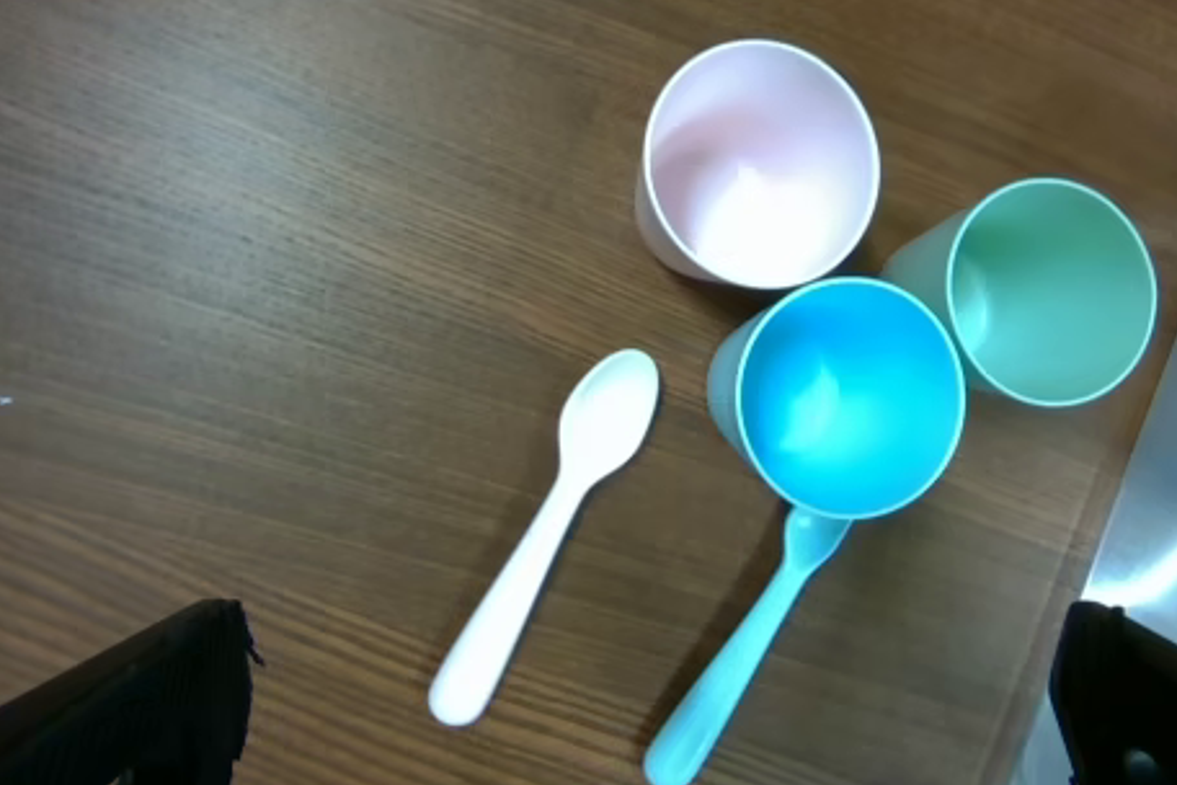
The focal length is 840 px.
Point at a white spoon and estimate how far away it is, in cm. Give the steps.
Pixel: (613, 398)
Edges: (453, 724), (639, 352)
Size in the image = sqrt((639 - 453)^2 + (724 - 352)^2) = 416 px
Physical size ≈ 15.8 cm
Depth = focal length * physical size / size in the image = 840 * 15.8 / 416 = 31.9 cm
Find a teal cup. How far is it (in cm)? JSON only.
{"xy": [1031, 269], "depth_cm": 33.3}
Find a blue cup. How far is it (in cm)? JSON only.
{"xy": [837, 378], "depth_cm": 33.4}
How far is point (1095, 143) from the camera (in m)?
0.374
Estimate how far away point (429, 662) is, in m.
0.321
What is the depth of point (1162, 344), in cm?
37.7
